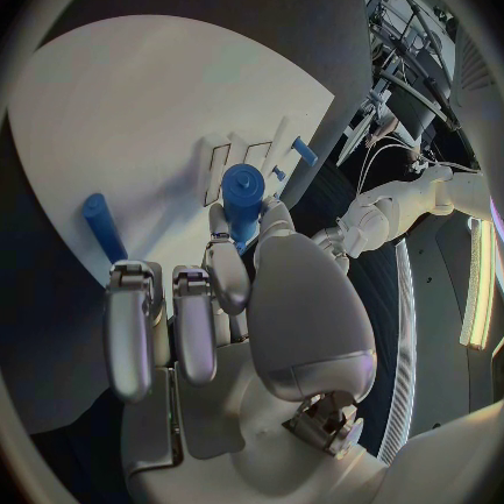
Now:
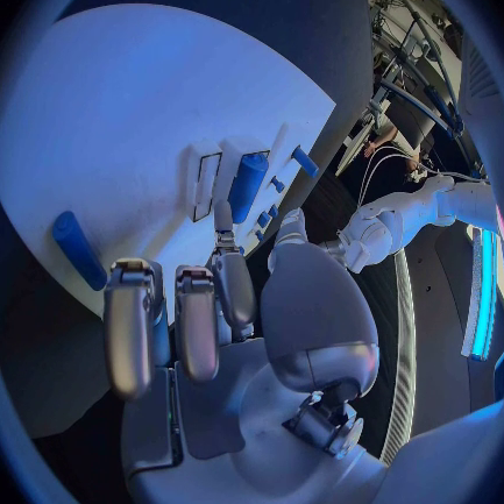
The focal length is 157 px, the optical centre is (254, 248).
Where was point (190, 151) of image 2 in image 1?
[202, 143]
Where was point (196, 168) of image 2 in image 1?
[208, 158]
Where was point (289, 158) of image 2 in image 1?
[289, 149]
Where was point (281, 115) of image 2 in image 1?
[281, 109]
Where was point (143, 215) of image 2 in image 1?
[160, 200]
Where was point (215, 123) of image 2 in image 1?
[224, 119]
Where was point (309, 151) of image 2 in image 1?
[308, 142]
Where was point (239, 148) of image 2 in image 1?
[245, 139]
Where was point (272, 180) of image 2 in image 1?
[274, 170]
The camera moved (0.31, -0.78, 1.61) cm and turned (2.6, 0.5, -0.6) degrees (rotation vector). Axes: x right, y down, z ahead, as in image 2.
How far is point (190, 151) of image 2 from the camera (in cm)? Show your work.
Match in image 1: (202, 143)
Lens distortion: too large to triangulate
Estimated depth ≈ 9.5 cm
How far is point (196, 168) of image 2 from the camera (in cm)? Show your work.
Match in image 1: (208, 158)
Lens distortion: too large to triangulate
Estimated depth ≈ 9.8 cm
